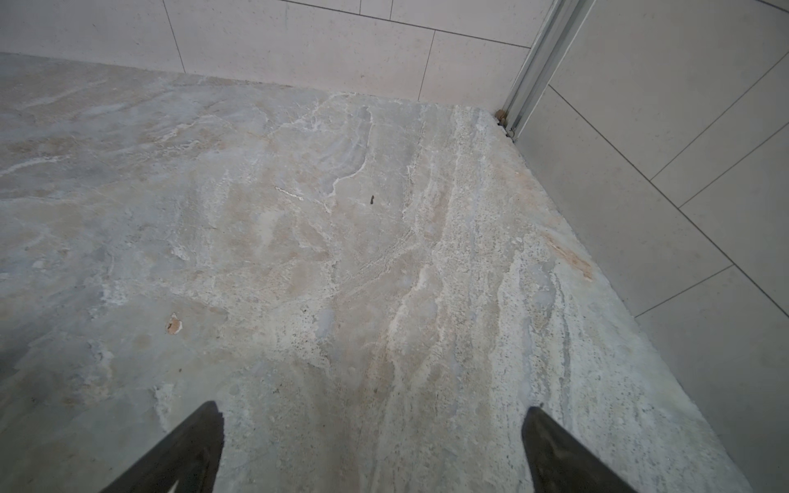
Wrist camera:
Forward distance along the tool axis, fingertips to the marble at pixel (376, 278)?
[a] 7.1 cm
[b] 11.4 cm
b
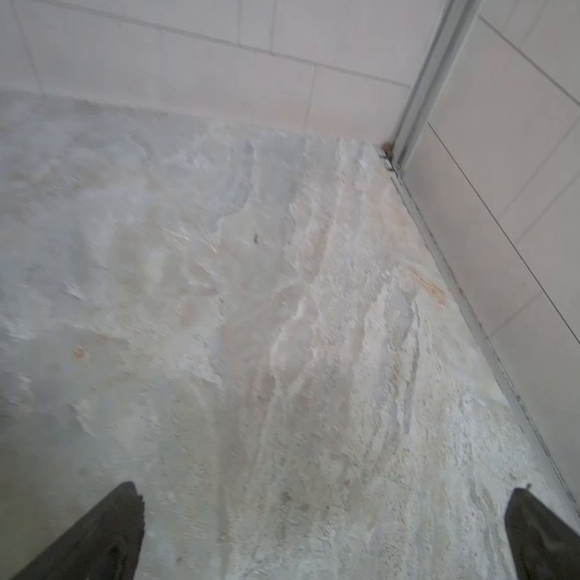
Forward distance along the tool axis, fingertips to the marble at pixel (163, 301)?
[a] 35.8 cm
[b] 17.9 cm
b
